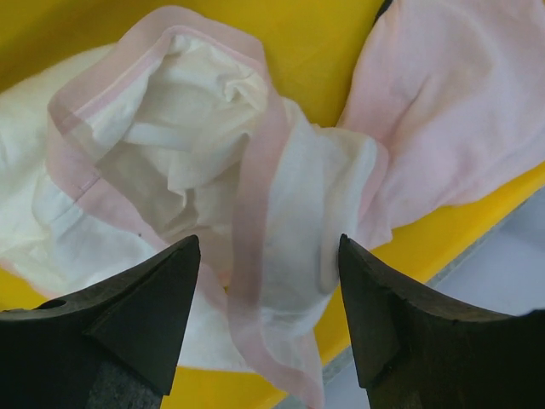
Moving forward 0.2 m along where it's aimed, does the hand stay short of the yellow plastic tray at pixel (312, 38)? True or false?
false
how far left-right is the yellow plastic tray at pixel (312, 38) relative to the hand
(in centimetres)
2.3 cm to the right, approximately.
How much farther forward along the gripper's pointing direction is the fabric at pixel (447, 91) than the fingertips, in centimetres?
I'd say 7.7 cm.
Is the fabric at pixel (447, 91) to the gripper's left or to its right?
It's right for the fabric at pixel (447, 91).
